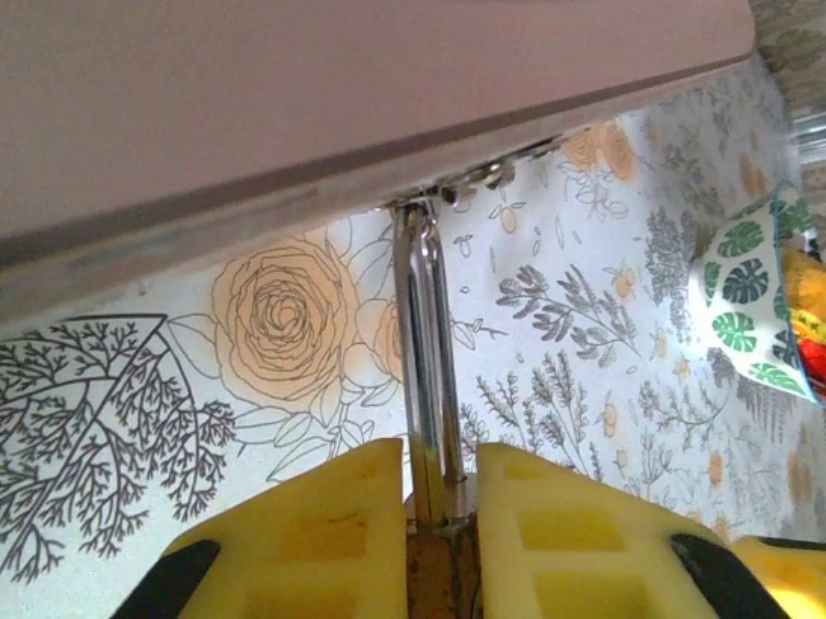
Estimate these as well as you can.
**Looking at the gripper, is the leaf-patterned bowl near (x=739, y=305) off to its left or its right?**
Right

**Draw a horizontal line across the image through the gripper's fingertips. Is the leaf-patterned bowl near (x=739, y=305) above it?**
Yes

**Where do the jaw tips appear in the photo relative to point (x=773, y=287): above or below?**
Below

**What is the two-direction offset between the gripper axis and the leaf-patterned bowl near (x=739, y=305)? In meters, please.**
0.151 meters right, 0.078 meters down

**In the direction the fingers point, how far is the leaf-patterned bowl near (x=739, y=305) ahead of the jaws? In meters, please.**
0.185 meters

